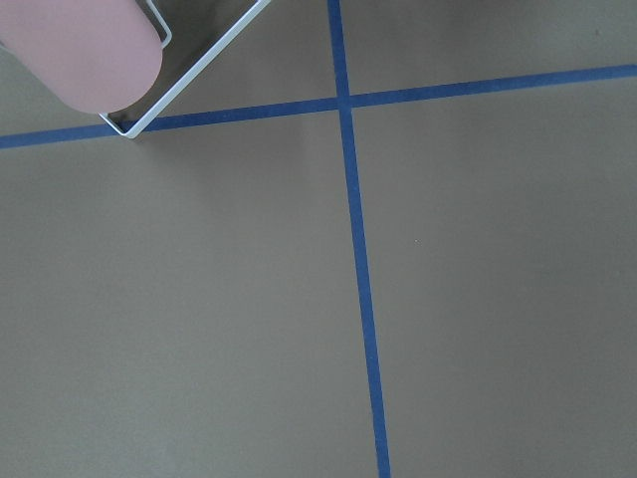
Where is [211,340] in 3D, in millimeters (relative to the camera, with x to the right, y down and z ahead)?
(-86, 79, 372)

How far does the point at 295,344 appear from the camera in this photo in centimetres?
37.3

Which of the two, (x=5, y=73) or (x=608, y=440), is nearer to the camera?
(x=5, y=73)

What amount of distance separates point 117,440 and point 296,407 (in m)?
0.148

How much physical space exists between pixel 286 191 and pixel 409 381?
18.3cm

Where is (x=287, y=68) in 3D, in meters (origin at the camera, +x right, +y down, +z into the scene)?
(-0.025, -0.135, 0.359)

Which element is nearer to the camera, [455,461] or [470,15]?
[470,15]

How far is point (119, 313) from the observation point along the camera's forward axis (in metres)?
0.370

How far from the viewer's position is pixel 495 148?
0.365 m

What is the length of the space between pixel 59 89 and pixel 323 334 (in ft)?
0.814

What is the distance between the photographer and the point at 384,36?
0.358 meters

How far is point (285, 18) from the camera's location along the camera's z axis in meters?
0.357

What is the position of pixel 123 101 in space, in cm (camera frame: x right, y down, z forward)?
(-12.2, -8.8, 29.0)

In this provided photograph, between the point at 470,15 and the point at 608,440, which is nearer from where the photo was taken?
the point at 470,15

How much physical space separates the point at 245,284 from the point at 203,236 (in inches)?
1.98

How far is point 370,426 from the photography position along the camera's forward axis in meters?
0.378

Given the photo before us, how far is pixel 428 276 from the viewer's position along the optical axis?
0.371m

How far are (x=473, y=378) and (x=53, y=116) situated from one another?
0.393 meters

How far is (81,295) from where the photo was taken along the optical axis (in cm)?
36.9

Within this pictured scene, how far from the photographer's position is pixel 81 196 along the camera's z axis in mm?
364

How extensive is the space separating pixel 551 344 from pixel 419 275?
12.2cm
